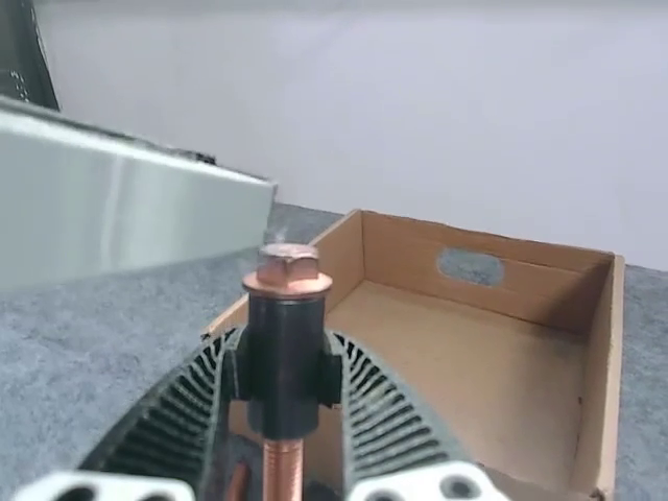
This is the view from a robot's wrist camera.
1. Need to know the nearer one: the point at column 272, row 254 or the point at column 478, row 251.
point at column 272, row 254
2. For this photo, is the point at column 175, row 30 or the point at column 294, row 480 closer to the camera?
point at column 294, row 480
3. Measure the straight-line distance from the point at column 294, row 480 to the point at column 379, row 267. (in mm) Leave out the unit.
280
